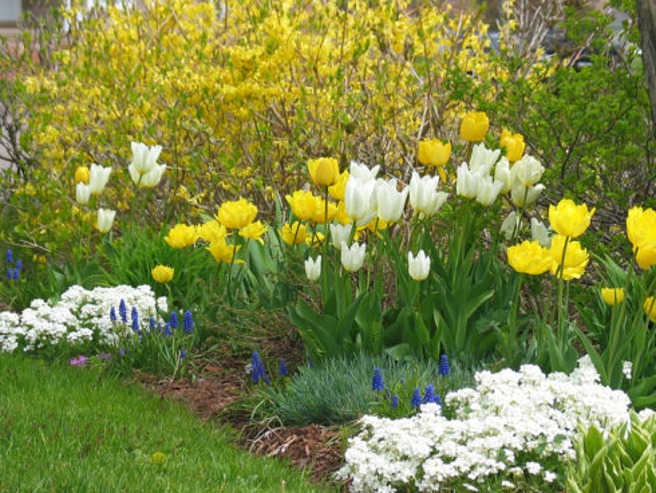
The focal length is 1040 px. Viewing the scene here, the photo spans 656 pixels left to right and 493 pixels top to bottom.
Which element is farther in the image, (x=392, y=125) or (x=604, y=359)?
(x=392, y=125)

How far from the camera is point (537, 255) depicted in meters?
4.18

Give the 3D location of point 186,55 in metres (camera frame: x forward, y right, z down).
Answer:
(7.70, -1.04, -1.41)

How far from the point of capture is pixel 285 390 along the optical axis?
196 inches

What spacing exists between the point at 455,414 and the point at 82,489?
1.52m

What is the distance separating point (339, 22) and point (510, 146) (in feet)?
9.90

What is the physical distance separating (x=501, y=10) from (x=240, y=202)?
4331 millimetres

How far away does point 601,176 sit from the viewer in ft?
19.1

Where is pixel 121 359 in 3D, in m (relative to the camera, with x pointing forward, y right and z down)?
(5.67, -1.13, 0.62)

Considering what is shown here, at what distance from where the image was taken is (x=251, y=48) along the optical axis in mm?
7066

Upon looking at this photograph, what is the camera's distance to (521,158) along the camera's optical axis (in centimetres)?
505

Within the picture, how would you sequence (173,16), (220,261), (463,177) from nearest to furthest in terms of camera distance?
1. (463,177)
2. (220,261)
3. (173,16)

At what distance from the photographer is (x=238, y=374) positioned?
5496 millimetres

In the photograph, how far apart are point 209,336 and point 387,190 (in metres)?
1.64

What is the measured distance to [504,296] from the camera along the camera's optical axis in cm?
502

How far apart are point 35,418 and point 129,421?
41 cm

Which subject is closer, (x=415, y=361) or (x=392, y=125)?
(x=415, y=361)

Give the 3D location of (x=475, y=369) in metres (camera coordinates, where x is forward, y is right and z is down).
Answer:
(4.72, 0.67, 0.56)

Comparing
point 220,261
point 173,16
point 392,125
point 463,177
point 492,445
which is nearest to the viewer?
point 492,445

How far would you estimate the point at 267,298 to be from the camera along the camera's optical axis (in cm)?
554

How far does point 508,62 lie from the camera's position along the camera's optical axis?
20.7ft

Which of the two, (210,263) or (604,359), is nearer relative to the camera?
(604,359)

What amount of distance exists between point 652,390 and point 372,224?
1.57 meters
